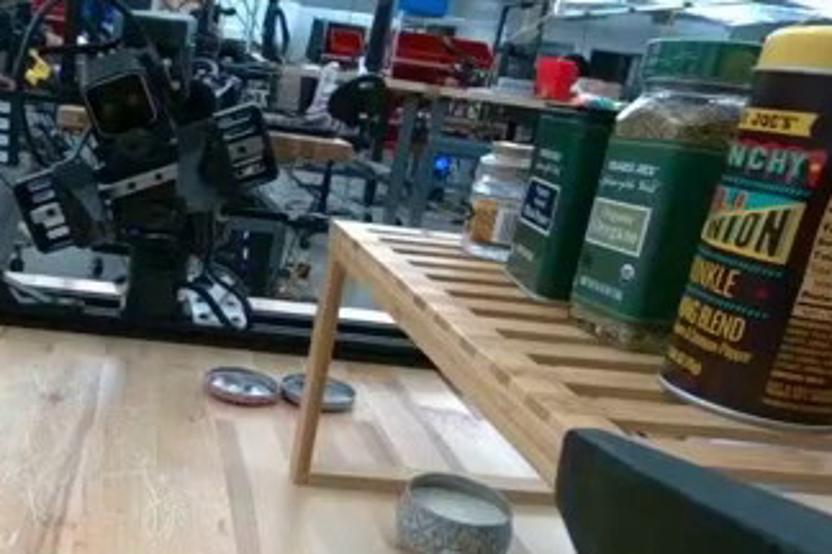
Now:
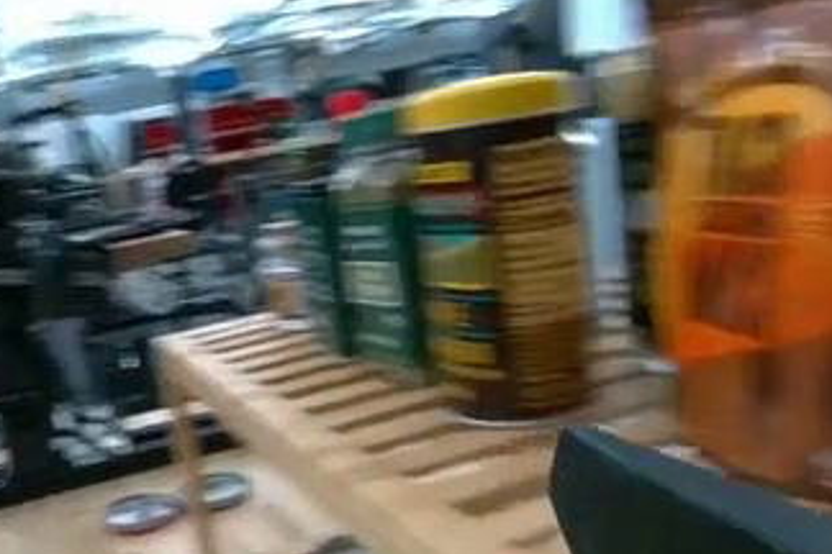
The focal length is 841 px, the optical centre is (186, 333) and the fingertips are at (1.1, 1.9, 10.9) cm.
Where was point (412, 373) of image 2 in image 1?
[623, 331]
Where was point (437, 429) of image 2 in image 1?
[649, 393]
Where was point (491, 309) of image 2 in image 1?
[775, 285]
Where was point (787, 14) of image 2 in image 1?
out of view
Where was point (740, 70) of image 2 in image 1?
out of view
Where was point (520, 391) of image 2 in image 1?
[767, 384]
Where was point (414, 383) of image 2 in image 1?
[619, 343]
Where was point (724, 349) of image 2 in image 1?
out of view
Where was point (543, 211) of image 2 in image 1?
out of view
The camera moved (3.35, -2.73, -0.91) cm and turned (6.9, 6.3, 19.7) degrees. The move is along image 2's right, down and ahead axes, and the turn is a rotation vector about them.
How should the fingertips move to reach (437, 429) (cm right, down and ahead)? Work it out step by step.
In image 1: (649, 393)
Lens distortion: small
Corrected for the turn = (649, 393) rotated by (-6.9, -6.3, -19.7) degrees = (548, 350)
Shift in x = 548 - 437 = 111 px
Pixels from centre = 548 - 186 = 362 px
Depth = (focal length × move right - pixels from centre × move ahead) / shift = (841 × 3.35 - 362 × (-0.91)) / 111 = (2817.35 - (-329.42)) / 111 = 3146.77 / 111 = 28.3 cm
Right of the camera = (x - centre x) × depth / focal length = (437 - 186) × 28.3 / 841 = 8.4 cm
Down from the camera = (y - centre y) × depth / focal length = (429 - 333) × 28.3 / 841 = 3.2 cm
Offset = (right, down, depth) - fingertips = (8.4, 3.2, 28.3) - (1.1, 1.9, 10.9) = (7.3, 1.3, 17.4) cm
Between the fingers? no
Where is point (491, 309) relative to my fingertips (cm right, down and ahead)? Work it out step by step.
In image 1: (775, 285)
Lens distortion: small
Corrected for the turn = (775, 285) rotated by (-6.9, -6.3, -19.7) degrees = (613, 218)
Shift in x = 613 - 491 = 122 px
Pixels from centre = 613 - 186 = 427 px
Depth = (focal length × move right - pixels from centre × move ahead) / shift = (841 × 3.35 - 427 × (-0.91)) / 122 = (2817.35 - (-388.57)) / 122 = 3205.92 / 122 = 26.3 cm
Right of the camera = (x - centre x) × depth / focal length = (491 - 186) × 26.3 / 841 = 9.5 cm
Down from the camera = (y - centre y) × depth / focal length = (309 - 333) × 26.3 / 841 = -0.8 cm
Offset = (right, down, depth) - fingertips = (9.5, -0.8, 26.3) - (1.1, 1.9, 10.9) = (8.4, -2.7, 15.4) cm
Between the fingers? no
